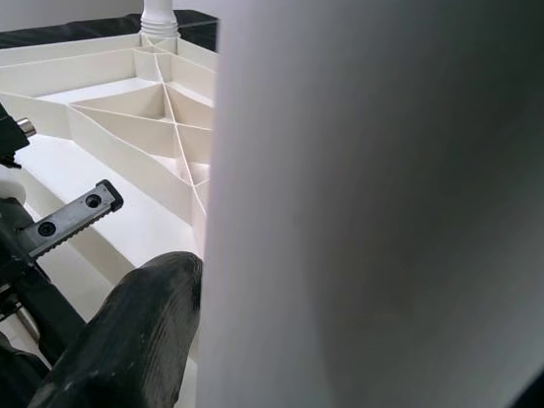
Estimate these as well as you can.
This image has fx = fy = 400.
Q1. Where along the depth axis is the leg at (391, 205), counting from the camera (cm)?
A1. Looks like 4.8 centimeters.

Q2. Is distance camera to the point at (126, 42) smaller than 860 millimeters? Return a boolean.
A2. True

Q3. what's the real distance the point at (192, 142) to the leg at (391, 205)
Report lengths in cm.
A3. The distance is about 29.1 centimeters.

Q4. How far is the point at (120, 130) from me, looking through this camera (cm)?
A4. About 32.2 centimeters.

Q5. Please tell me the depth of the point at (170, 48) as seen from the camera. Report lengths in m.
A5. 0.487 meters or so.

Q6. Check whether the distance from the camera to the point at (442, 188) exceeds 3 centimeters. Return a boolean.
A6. True

